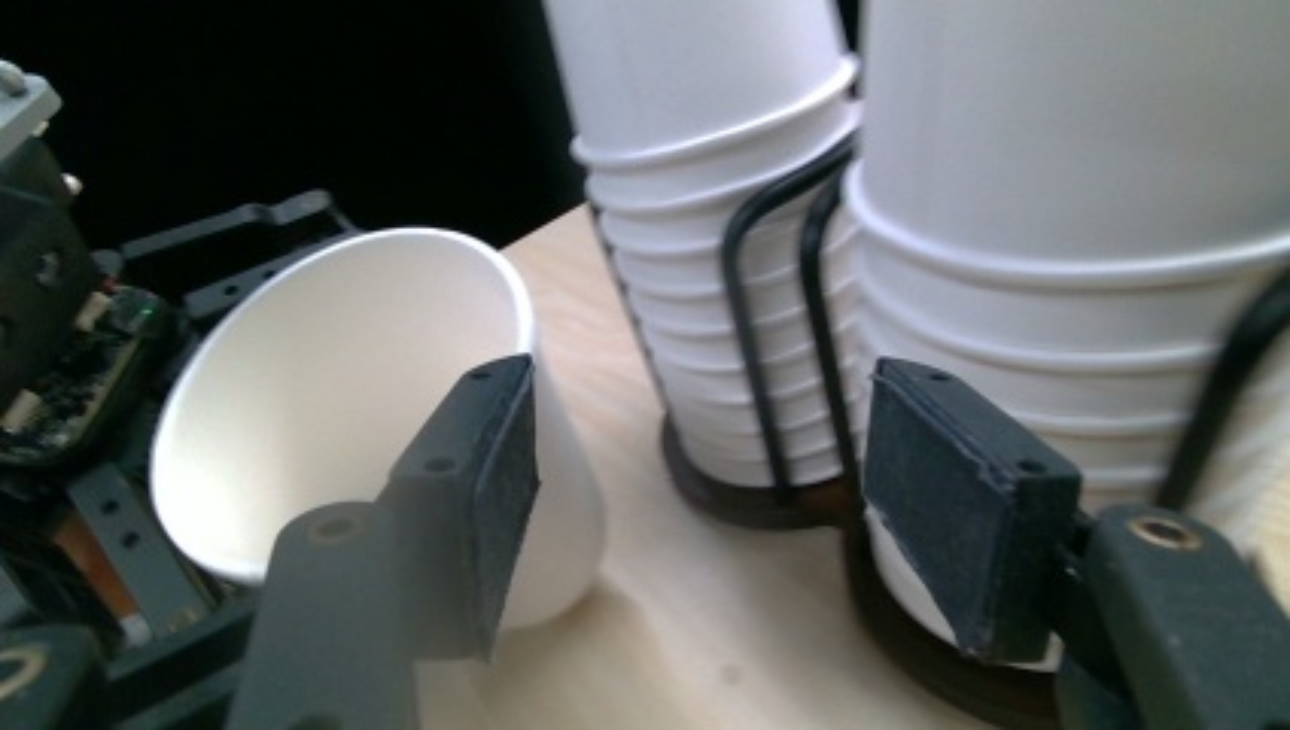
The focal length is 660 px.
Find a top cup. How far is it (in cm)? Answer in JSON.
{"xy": [679, 68], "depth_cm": 16.4}
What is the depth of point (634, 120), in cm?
17.4
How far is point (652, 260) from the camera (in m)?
0.20
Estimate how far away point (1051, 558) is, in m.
0.07
